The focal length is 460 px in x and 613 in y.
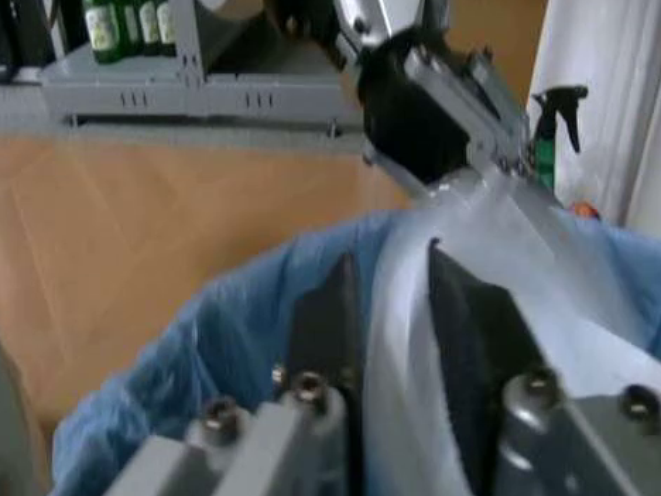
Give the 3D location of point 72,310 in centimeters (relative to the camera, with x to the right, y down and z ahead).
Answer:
(-40.9, 7.5, 72.7)

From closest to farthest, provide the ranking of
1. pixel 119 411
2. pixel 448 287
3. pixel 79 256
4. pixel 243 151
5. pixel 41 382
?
pixel 448 287 < pixel 119 411 < pixel 41 382 < pixel 79 256 < pixel 243 151

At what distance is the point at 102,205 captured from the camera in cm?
95.4

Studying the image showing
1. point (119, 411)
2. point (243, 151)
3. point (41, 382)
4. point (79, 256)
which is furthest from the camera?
point (243, 151)

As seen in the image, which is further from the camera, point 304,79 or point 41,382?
point 304,79

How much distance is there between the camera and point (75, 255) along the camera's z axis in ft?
2.732

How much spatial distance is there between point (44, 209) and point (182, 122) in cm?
39.0

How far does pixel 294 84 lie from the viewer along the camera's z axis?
113.7 centimetres

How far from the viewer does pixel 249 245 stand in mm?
834

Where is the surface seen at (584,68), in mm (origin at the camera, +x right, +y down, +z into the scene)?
(402, -213, 716)

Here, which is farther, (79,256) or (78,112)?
(78,112)

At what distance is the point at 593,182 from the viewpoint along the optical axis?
0.705 m

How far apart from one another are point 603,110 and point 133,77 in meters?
1.099

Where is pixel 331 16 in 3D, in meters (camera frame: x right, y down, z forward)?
(0.000, -0.082, 0.220)

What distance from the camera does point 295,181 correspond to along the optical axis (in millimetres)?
989

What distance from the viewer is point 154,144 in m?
1.152

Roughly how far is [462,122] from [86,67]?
1381 mm

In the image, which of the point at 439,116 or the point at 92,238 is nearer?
the point at 439,116

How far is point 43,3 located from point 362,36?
151.7 centimetres

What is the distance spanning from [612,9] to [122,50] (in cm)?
119.7

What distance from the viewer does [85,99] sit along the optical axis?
1.247 m

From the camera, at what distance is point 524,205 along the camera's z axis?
17.9cm

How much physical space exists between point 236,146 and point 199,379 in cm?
98.3
